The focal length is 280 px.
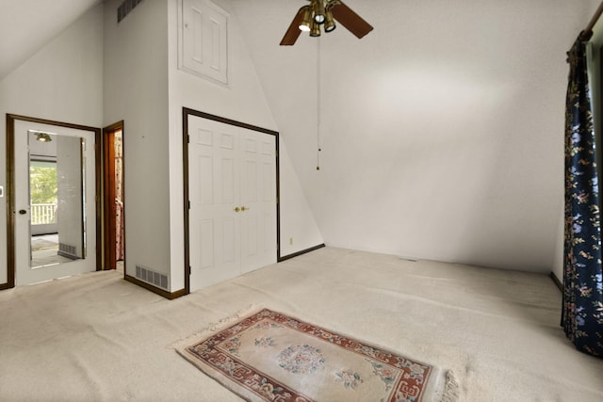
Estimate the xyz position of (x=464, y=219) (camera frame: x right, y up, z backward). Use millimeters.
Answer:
(2381, -276, -4086)

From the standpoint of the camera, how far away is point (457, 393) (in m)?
1.65

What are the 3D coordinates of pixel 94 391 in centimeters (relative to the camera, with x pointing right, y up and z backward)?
(-122, -113, -165)

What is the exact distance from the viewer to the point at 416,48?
2863 mm

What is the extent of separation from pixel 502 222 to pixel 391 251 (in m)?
1.79

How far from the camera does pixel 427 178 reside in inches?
156

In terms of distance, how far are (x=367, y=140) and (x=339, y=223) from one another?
6.21 ft

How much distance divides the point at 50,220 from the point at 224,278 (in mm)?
2445

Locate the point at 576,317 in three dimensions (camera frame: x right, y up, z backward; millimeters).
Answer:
(2021, -860, -2053)

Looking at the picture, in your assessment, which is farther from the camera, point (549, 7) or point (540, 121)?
point (540, 121)

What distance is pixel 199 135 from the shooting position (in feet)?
10.8

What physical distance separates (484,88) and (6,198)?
5501 mm

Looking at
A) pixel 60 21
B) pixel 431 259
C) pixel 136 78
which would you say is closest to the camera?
pixel 60 21

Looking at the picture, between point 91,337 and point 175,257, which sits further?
point 175,257

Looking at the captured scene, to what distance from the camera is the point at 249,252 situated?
402 centimetres

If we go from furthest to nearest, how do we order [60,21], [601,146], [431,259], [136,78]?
[431,259], [136,78], [60,21], [601,146]

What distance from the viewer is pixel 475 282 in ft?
12.0

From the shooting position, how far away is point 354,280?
149 inches

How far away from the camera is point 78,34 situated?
12.6 ft

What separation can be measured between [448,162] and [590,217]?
71.7 inches

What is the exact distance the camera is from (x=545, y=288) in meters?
3.41

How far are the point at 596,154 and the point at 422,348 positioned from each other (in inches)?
78.1

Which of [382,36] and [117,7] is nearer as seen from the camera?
[382,36]
